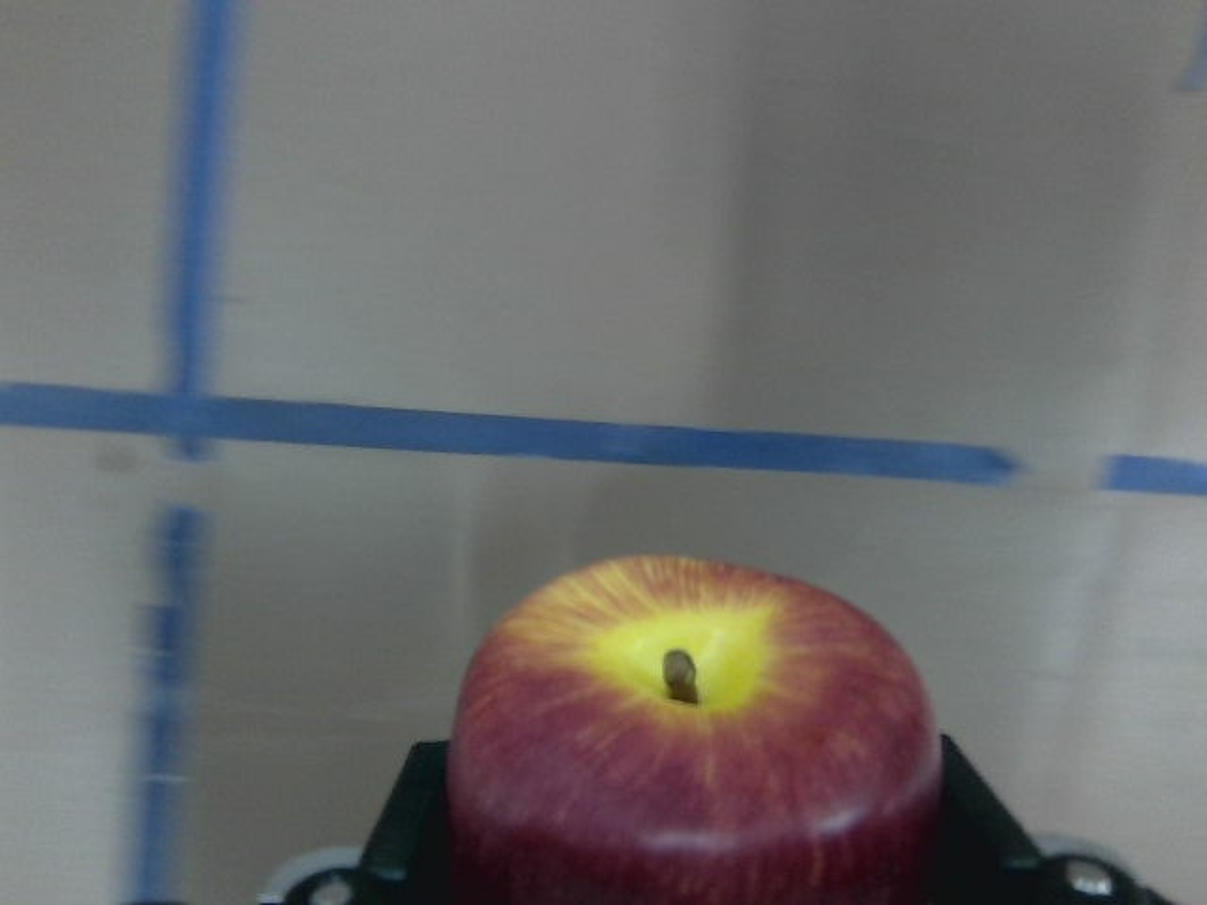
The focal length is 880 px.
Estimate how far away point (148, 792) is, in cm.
22.4
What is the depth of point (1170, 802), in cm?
28.3
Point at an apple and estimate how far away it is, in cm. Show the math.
Position in the image: (685, 730)
Edge pixels: (453, 730), (936, 730)
Apparent size = 936 - 453 = 483 px
Real size ≈ 7.6 cm
Depth = focal length · real size / apparent size = 880 · 7.6 / 483 = 13.8 cm
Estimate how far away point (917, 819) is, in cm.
12.9
